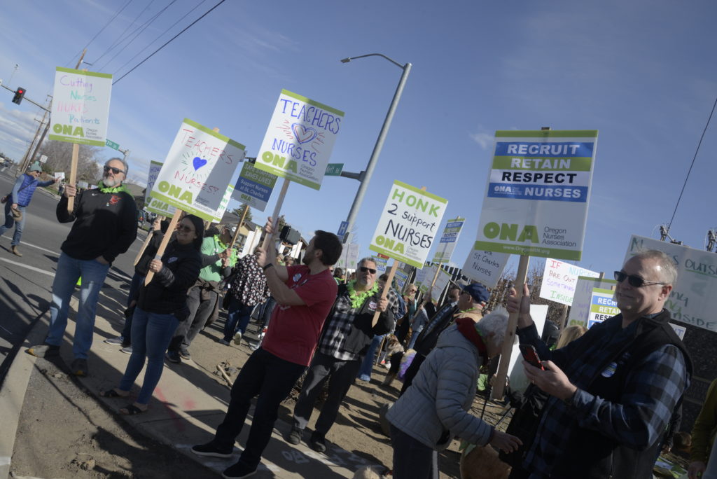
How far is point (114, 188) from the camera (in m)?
4.249
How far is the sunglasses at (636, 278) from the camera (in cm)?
171.0
